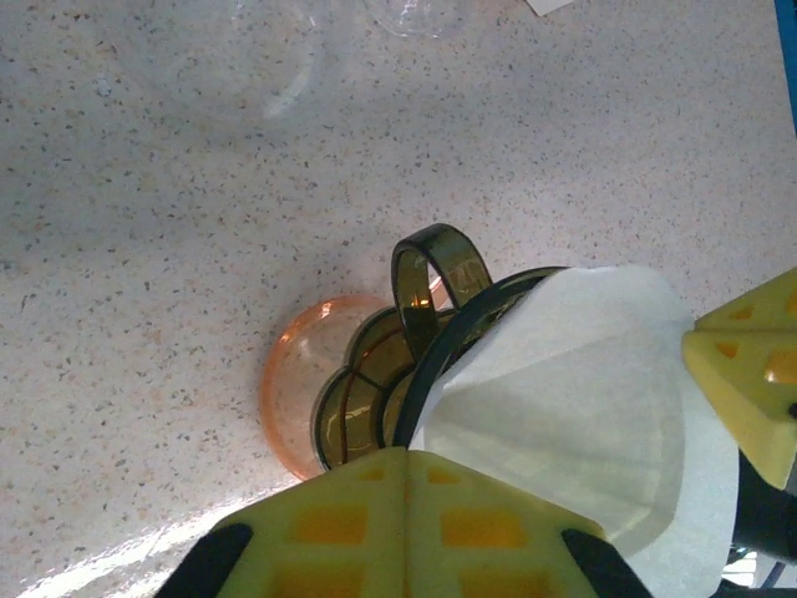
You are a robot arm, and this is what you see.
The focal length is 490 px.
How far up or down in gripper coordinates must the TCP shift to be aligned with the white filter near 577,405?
It's 0.9 in down.

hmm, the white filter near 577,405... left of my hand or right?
My answer: right.

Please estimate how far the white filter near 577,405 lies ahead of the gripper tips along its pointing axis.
About 2.0 in along the axis.

